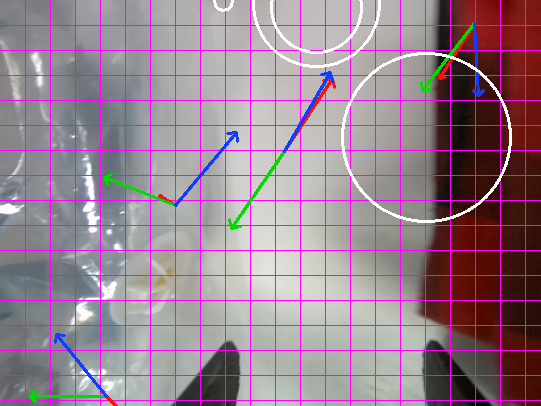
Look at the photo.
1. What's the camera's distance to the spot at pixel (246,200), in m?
0.175
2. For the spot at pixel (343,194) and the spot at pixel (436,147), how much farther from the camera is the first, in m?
0.032
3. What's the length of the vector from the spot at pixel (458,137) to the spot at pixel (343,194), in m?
0.052
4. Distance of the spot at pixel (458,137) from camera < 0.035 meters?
No.
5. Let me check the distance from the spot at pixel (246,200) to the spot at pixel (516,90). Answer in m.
0.136
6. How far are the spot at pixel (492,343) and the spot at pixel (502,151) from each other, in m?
0.053
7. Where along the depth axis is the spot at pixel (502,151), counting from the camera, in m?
0.073
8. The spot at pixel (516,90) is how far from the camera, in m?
0.065
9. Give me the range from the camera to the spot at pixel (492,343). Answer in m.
0.078
